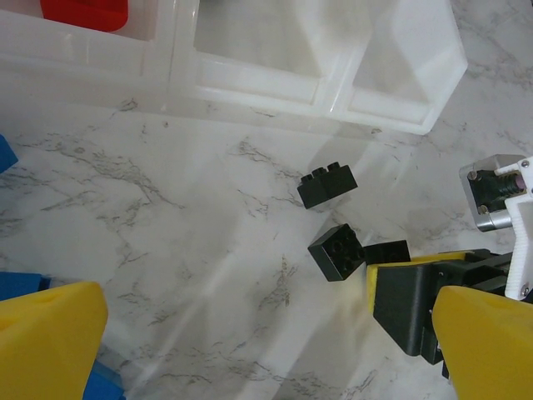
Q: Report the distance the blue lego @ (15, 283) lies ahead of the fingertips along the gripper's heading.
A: The forward offset of the blue lego @ (15, 283) from the gripper's fingertips along the approach axis is 3.6 centimetres.
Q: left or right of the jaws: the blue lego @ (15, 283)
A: Compared with the jaws, the blue lego @ (15, 283) is off to the left.
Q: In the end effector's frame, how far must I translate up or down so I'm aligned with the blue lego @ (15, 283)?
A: In the gripper's frame, the vertical correction needed to align with the blue lego @ (15, 283) is 3.1 centimetres down.
